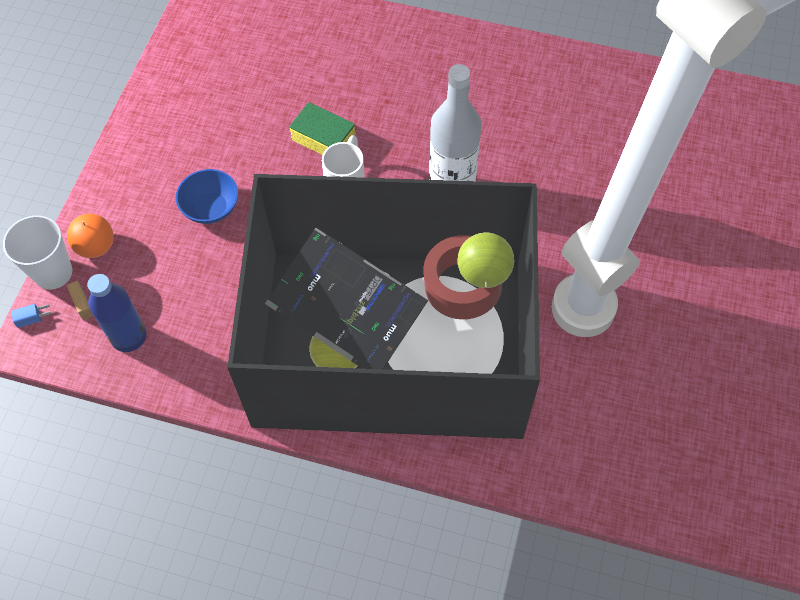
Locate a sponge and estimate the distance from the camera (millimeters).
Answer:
(320,128), 1692 millimeters

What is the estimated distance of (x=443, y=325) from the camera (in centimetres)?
148.1

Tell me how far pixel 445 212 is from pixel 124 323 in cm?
49.7

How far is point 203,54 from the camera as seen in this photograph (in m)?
1.820

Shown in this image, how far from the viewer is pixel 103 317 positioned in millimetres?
1444

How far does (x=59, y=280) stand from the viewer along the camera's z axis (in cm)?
158.3

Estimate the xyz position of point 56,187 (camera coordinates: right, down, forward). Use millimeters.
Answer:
(-878, -288, 2580)

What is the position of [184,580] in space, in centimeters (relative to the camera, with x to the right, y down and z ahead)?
(-45.2, 58.8, 211.8)

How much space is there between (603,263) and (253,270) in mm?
488

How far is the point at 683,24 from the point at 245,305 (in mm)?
671

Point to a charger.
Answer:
(28, 315)

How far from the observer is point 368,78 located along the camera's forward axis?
179.1 cm

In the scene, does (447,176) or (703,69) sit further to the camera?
(447,176)

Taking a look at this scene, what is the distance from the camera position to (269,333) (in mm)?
1557

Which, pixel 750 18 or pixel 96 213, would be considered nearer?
pixel 750 18

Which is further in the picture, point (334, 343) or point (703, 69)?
point (334, 343)

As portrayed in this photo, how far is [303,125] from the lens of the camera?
5.561 ft

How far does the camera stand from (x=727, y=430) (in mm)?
1480

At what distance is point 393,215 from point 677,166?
524mm
